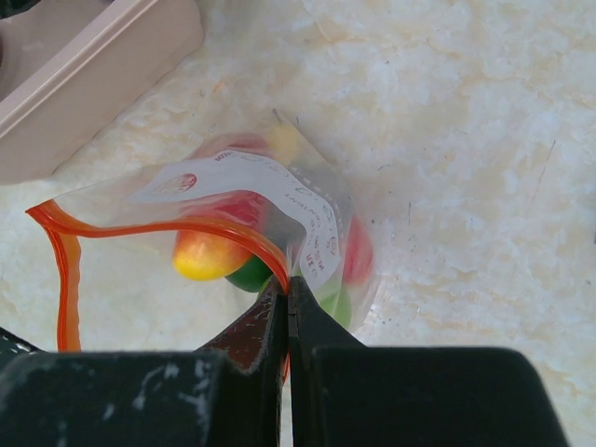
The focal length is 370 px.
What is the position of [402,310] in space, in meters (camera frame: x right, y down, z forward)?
(0.112, 0.089, 0.388)

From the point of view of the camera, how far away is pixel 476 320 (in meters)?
0.386

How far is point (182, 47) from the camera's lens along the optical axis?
0.354 m

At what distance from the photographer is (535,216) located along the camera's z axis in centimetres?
37.8

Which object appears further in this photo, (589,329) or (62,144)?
(589,329)

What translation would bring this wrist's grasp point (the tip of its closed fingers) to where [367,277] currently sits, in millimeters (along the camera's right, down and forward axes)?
(77, 34, 237)

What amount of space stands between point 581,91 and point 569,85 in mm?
14

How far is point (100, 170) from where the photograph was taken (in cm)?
39.2

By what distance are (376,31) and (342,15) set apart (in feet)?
0.129

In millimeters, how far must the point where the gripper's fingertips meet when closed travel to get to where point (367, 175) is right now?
256

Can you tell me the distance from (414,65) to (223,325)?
34.0cm

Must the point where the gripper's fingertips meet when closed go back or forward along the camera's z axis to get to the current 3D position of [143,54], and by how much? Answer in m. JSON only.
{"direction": "forward", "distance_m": 0.160}

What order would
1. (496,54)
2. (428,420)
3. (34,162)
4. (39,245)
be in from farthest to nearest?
(39,245) → (496,54) → (34,162) → (428,420)

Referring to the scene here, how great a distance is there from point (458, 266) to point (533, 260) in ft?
0.258

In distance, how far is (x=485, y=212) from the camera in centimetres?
38.0

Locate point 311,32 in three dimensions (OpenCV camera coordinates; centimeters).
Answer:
(1.4, -20.2, 37.6)

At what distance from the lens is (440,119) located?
37.6 cm

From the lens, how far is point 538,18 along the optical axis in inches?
14.44

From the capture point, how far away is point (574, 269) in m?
0.380

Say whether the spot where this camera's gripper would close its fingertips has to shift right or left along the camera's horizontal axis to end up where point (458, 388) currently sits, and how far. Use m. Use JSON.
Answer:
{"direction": "right", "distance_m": 0.018}

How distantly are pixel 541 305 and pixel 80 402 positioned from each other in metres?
0.454

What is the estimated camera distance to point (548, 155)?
37.4 cm

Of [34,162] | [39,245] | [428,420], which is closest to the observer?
[428,420]

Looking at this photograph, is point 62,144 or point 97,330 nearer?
point 62,144

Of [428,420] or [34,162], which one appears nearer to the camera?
[428,420]

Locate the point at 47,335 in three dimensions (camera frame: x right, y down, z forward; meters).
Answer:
(-0.281, 0.123, 0.405)

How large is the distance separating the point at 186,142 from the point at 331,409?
15.36 inches
